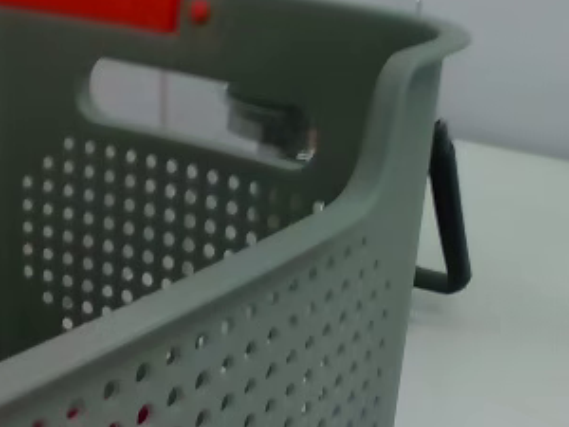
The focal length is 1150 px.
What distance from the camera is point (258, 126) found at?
586mm

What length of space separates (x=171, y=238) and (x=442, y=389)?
0.157 meters

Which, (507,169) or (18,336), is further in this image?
(507,169)

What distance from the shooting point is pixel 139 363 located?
0.243 metres

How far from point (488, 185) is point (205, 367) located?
0.608m

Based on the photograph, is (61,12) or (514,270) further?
(514,270)

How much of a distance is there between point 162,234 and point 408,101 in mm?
177

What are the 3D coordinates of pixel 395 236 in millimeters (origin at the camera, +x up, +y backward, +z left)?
(-7, -350, -34)

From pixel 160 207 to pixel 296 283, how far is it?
182mm

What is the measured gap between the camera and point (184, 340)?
255 mm

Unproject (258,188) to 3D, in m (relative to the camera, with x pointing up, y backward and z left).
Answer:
(0.009, -0.443, 0.010)

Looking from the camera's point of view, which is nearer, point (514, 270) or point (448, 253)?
point (448, 253)

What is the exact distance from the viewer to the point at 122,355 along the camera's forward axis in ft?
0.770

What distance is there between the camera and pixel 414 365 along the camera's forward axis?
56.7cm

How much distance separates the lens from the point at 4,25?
480 mm

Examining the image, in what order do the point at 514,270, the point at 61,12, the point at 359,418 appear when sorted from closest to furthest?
1. the point at 359,418
2. the point at 61,12
3. the point at 514,270

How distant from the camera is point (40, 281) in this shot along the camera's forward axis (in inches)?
19.90

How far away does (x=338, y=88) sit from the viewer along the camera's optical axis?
1.342ft

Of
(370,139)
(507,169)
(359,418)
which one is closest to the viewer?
(370,139)

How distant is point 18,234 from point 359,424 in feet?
0.677

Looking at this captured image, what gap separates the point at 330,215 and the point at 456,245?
31.3 cm

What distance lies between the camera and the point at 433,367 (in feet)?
1.854

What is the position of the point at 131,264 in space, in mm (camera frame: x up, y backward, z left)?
(-21, -482, 63)
